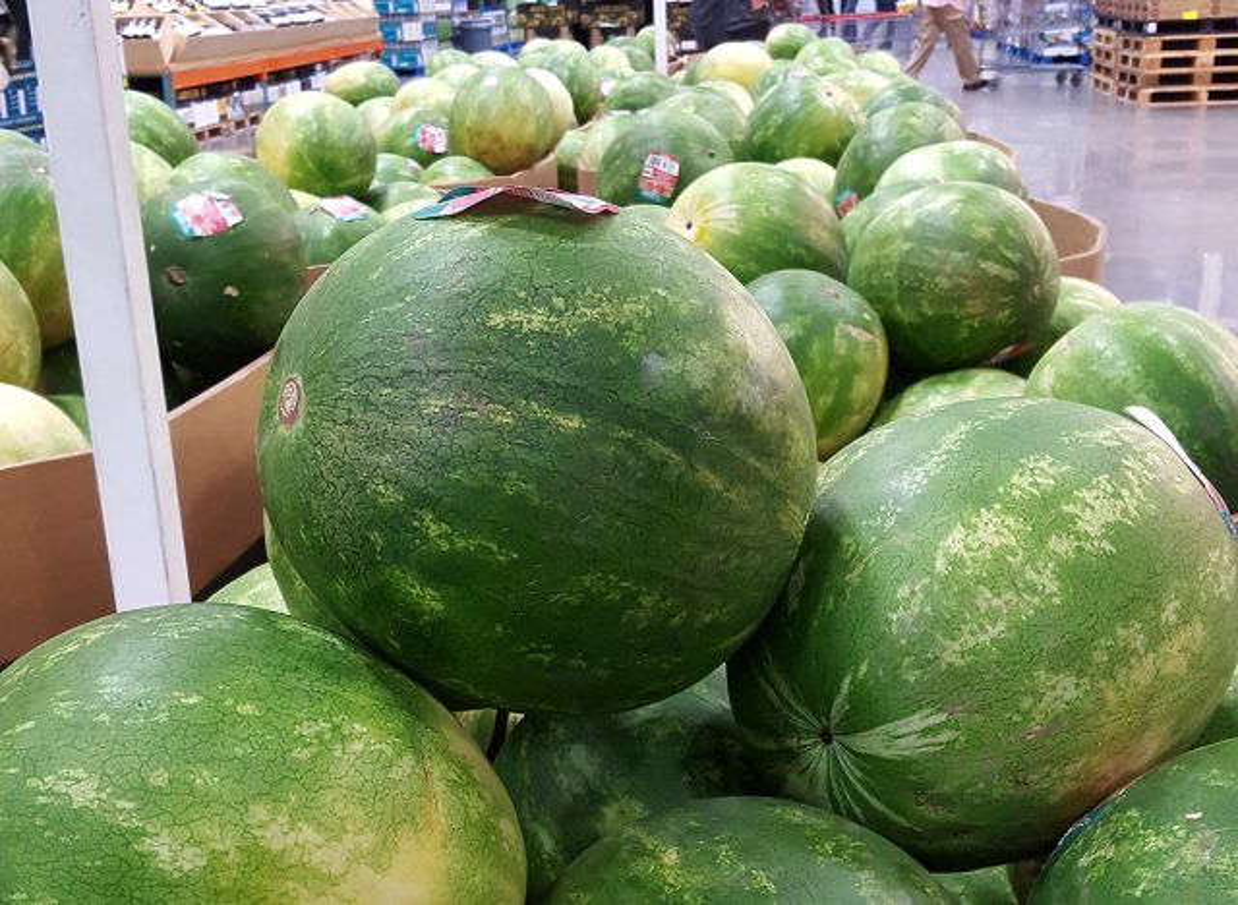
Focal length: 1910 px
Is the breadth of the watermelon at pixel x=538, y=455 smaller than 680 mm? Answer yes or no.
yes
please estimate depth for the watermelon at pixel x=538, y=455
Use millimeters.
953 mm
